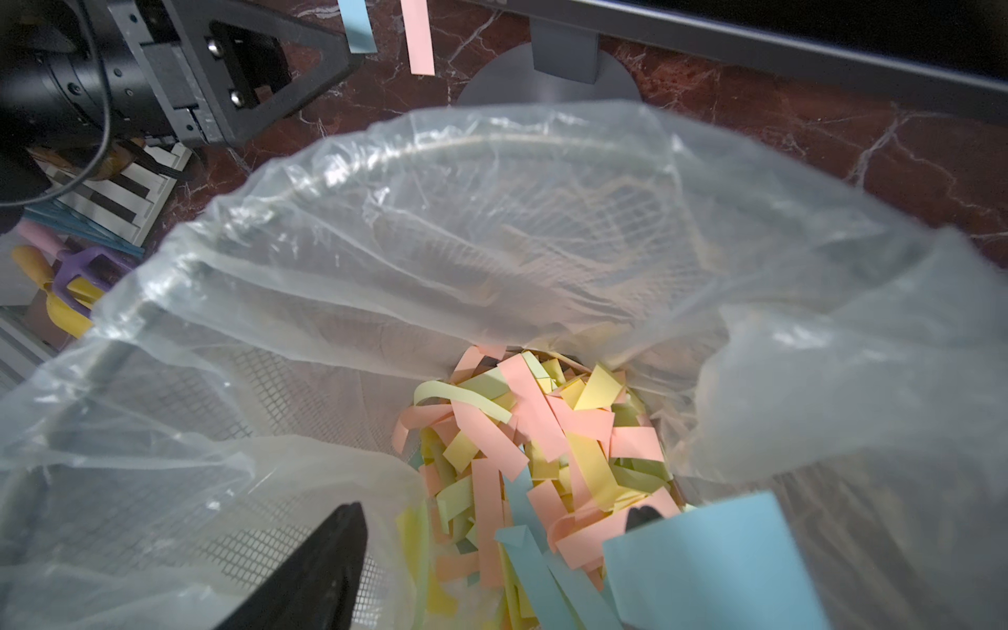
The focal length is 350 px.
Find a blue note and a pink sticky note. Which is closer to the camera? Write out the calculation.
Blue note: pixel (709, 569), depth ~ 5.3 cm
Pink sticky note: pixel (478, 425), depth ~ 25.6 cm
Compare the depths: 5.3 < 25.6
Answer: blue note
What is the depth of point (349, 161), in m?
0.083
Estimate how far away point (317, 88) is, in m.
0.204
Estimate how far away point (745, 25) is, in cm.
15.3
